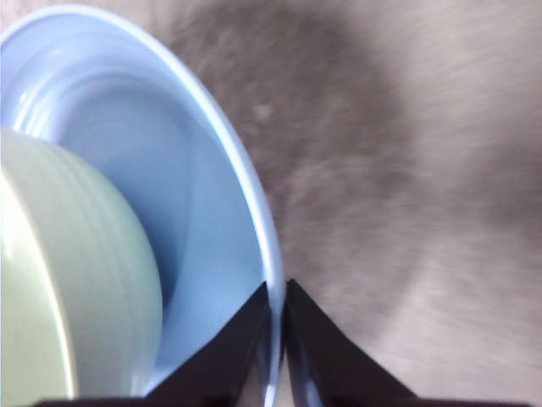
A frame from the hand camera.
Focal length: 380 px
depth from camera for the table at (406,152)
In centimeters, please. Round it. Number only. 14
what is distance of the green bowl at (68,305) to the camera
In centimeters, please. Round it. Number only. 9
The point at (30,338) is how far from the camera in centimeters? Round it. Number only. 16
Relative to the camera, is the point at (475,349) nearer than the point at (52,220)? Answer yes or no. no
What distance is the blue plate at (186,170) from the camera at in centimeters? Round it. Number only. 14
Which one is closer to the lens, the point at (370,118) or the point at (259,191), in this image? point at (259,191)
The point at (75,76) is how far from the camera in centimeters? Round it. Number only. 15
